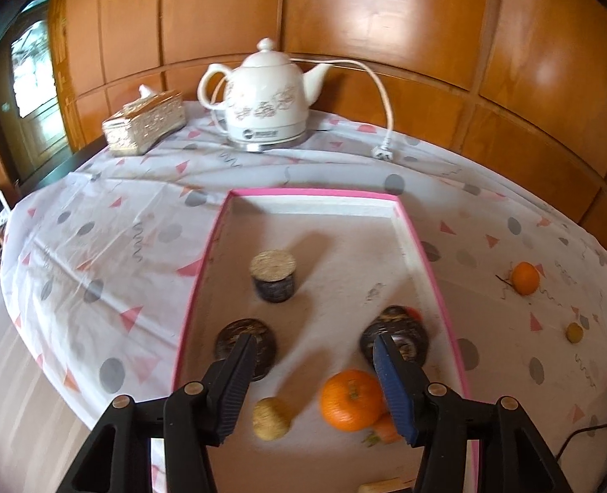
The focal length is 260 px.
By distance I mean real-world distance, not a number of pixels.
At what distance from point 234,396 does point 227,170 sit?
0.317m

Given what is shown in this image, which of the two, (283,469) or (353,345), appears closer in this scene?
(283,469)

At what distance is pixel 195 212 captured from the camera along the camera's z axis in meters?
0.287

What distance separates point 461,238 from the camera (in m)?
0.280

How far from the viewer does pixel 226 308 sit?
195 millimetres

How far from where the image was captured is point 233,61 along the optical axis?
467 millimetres

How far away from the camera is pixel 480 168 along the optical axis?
39.6 cm

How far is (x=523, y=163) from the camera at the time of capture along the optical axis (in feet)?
1.162

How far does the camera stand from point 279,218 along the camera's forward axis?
274 mm

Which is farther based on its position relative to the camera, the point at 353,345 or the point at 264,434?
the point at 353,345

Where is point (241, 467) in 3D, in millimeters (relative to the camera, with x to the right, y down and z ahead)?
(-40, 133, 112)

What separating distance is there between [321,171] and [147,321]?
264mm

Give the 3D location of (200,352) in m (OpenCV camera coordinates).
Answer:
(-0.076, 0.076, 0.167)

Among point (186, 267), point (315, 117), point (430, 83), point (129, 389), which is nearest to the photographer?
point (129, 389)

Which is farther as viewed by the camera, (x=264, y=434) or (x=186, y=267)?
(x=186, y=267)

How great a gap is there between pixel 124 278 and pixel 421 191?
0.373m

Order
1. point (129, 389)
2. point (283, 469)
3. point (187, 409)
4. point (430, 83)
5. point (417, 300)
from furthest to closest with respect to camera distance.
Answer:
point (430, 83)
point (417, 300)
point (129, 389)
point (283, 469)
point (187, 409)

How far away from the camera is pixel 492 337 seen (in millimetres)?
184

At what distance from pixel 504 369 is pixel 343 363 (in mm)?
154

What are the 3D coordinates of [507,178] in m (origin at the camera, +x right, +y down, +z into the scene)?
(0.403, -0.147, 0.386)

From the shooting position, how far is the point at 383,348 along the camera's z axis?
0.319 feet

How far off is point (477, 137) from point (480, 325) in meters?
0.379

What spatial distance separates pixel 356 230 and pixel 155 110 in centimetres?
47.1
